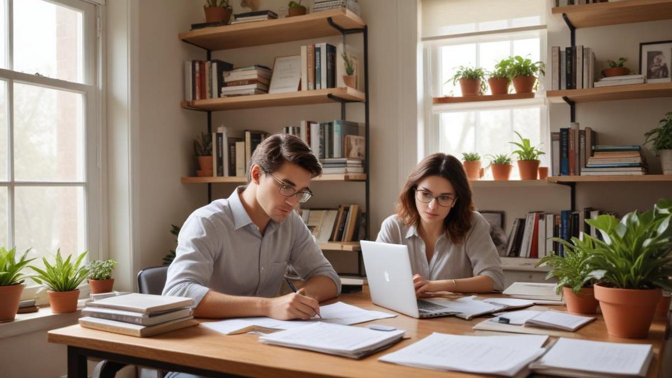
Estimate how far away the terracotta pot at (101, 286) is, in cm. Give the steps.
Edge pixels: (88, 283), (114, 281)
Actual size: about 12.8 cm
Apparent size = sqrt((114 - 88)^2 + (283 - 281)^2) = 26 px
Focal length: about 600 px
Distance from the camera = focal length * actual size / apparent size = 600 * 12.8 / 26 = 295.4 cm
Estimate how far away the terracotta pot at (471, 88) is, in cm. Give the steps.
Edge pixels: (459, 85), (481, 85)
Actual size: about 11.6 cm
Apparent size = 481 - 459 = 22 px
Distance from the camera = focal length * actual size / apparent size = 600 * 11.6 / 22 = 316.4 cm
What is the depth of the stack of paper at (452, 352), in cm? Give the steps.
Edge pixels: (379, 357), (536, 359)
Actual size: about 33.5 cm
Apparent size = sqrt((536 - 379)^2 + (359 - 357)^2) = 157 px
Distance from the camera = focal length * actual size / apparent size = 600 * 33.5 / 157 = 128.0 cm
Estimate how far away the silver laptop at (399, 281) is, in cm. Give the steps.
Edge pixels: (360, 241), (457, 312)
Actual size: about 36.1 cm
Apparent size = sqrt((457 - 360)^2 + (312 - 241)^2) = 120 px
Distance from the camera = focal length * actual size / apparent size = 600 * 36.1 / 120 = 180.5 cm
